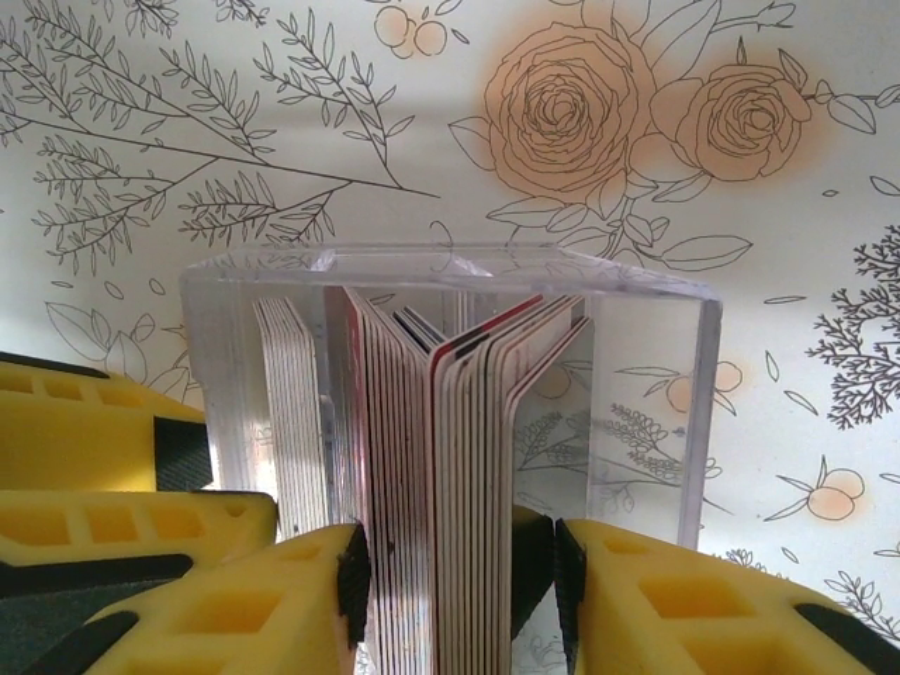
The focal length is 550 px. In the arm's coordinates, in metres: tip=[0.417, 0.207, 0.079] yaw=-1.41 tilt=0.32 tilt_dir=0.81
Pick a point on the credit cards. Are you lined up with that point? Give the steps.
Credit cards: pixel (450, 464)
Spot straight below the gripper: (461, 546)
Error right in the picture: about 0.000 m
Error up in the picture: about 0.017 m
Picture right, in the arm's axes = (cos(yaw), sin(yaw)) = (cos(-1.41), sin(-1.41)) = (0.160, -0.987)
Picture up, in the arm's axes = (-sin(yaw), cos(yaw)) = (0.987, 0.160)
Move = error right * picture right + error up * picture up = 0.000 * (0.160, -0.987) + 0.017 * (0.987, 0.160) = (0.017, 0.003) m
Target = tip + move = (0.417, 0.207) + (0.017, 0.003) = (0.434, 0.210) m
Length of the move = sqrt(0.017^2 + 0.003^2) = 0.017 m
Lined up (within 0.02 m)? 0.017 < 0.02, so yes
